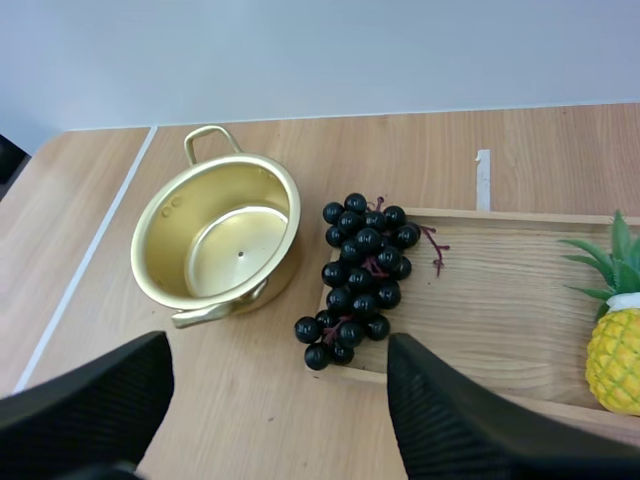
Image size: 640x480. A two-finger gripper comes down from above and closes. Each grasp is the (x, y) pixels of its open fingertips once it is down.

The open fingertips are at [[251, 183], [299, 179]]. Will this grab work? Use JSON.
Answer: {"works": false, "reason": "finger_hits_object"}

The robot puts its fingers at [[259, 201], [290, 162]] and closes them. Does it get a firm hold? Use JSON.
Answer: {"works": true}

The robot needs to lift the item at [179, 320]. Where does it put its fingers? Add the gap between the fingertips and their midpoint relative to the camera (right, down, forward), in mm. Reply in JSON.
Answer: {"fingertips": [[154, 332], [201, 280]], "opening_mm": 60, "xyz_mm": [-130, 56, 346]}

